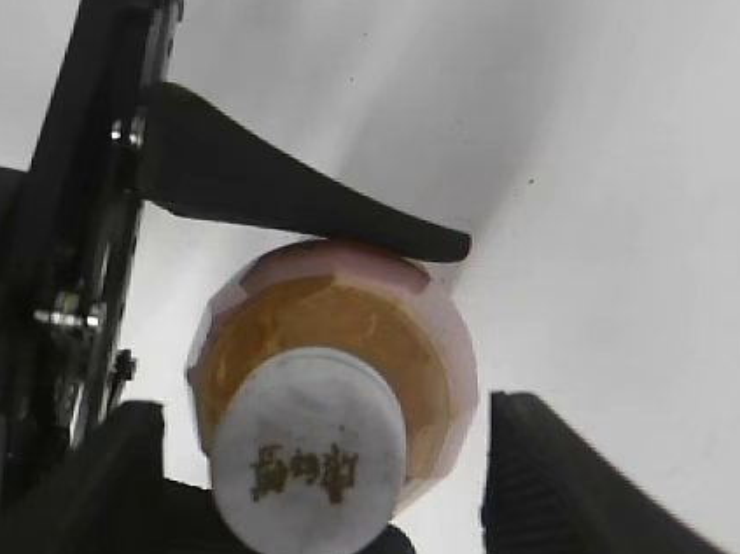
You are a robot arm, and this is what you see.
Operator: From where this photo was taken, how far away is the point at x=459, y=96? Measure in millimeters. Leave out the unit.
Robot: 335
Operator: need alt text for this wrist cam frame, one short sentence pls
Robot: A faceted container with a round white lid sits beside black gripper parts on a pale surface.
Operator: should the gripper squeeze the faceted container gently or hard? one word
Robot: Gently
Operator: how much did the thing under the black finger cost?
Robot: Can't tell its price from the photo.
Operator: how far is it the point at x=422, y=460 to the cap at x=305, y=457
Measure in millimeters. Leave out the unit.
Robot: 46
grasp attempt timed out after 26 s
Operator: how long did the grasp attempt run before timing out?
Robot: 26 s
